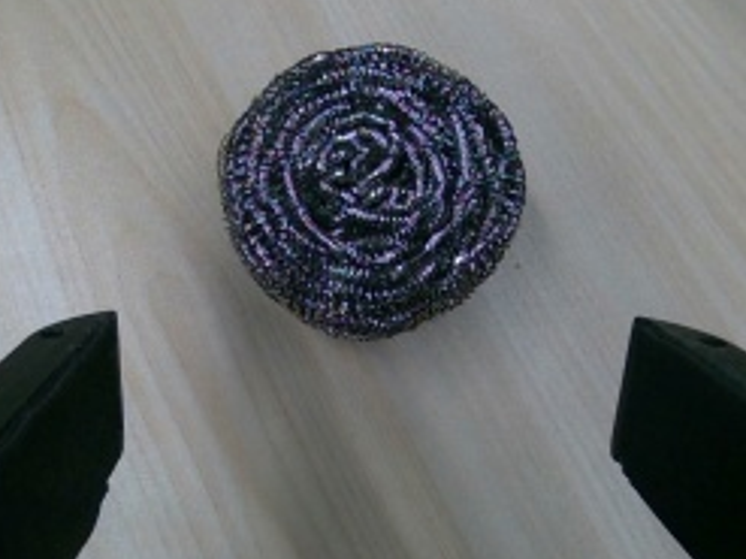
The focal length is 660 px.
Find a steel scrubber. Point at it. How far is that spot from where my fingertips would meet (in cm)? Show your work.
Where the fingertips would meet: at (355, 337), depth ≈ 11.2 cm
Steel scrubber: at (369, 188), depth ≈ 12.1 cm
Ahead = object depth − fingertip depth = 12.1 − 11.2 = 0.9 cm
Right of the fingertips ≈ 0.3 cm
Down from the fingertips ≈ -2.7 cm
Distance = √(ahead² + right² + down²) = √(0.9² + 0.3² + (-2.7)²) = 2.9 cm
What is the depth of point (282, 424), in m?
0.153
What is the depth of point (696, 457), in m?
0.080
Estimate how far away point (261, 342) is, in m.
0.156
